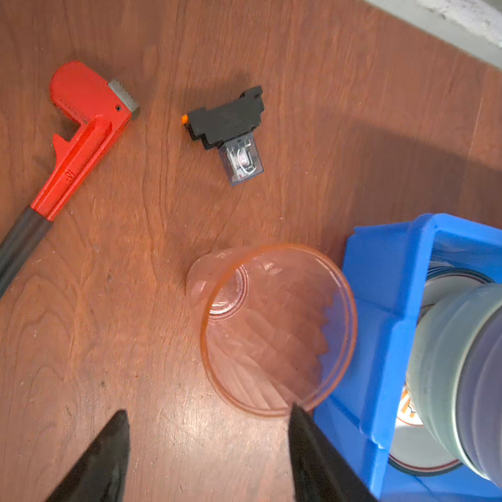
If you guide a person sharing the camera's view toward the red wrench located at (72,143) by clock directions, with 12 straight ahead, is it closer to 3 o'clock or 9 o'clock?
9 o'clock
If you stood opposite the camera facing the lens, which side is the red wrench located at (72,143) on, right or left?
right
